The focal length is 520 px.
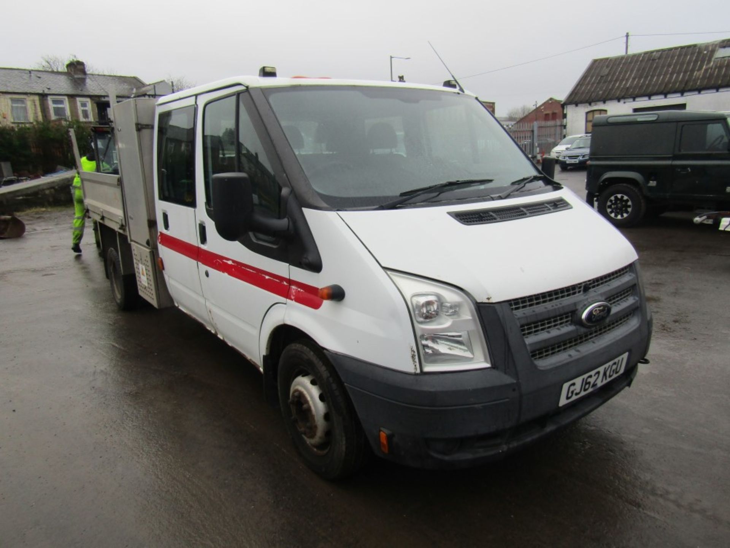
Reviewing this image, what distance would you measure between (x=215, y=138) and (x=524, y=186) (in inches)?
79.7

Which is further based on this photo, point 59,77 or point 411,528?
point 59,77

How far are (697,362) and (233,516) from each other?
12.5 ft

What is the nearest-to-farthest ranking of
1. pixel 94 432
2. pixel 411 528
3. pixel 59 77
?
pixel 411 528 → pixel 94 432 → pixel 59 77

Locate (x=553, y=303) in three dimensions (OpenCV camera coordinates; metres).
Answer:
(0.88, 0.14, 2.46)

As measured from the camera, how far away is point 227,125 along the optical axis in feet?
10.8

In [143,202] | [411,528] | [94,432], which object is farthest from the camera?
[143,202]

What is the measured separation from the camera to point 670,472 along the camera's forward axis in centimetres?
293

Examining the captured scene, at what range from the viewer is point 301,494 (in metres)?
2.87

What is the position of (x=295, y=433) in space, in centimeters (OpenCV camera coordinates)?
(-41, 95, 312)

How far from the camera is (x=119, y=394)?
422 centimetres

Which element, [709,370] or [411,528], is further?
[709,370]

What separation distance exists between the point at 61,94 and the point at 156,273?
162 ft

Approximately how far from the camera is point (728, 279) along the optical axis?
6676mm

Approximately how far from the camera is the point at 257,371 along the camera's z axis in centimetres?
450

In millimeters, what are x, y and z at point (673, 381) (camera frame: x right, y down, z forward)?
(2367, 820, 4012)

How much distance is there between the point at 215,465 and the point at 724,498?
111 inches

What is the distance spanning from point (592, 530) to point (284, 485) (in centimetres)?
161

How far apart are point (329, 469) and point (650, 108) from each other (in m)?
31.2

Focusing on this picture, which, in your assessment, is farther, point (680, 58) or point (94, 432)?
point (680, 58)

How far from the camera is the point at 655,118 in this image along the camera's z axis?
9750 mm

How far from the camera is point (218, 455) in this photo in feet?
10.8

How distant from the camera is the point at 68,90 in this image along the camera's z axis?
4594cm
